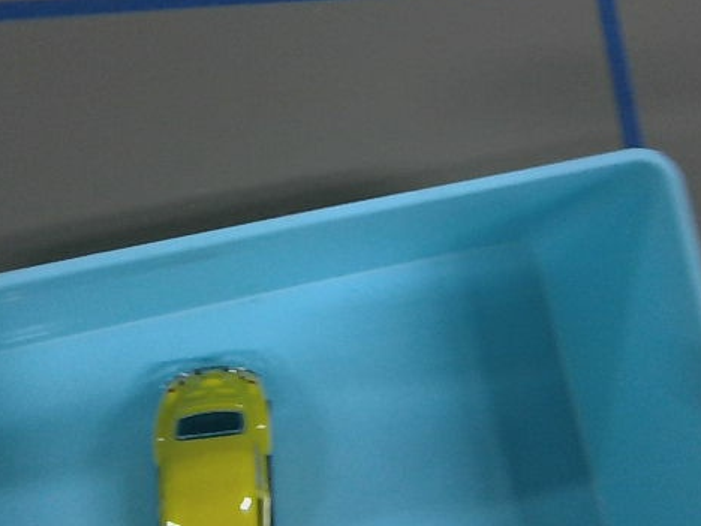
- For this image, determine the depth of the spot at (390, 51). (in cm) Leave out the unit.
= 32.6
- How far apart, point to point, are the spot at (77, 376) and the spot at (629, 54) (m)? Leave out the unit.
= 0.299
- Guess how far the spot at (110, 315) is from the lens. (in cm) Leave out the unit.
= 26.9
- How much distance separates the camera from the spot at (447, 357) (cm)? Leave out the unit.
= 30.7
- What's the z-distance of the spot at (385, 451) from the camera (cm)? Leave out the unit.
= 29.9
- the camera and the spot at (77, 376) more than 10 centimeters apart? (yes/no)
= Yes
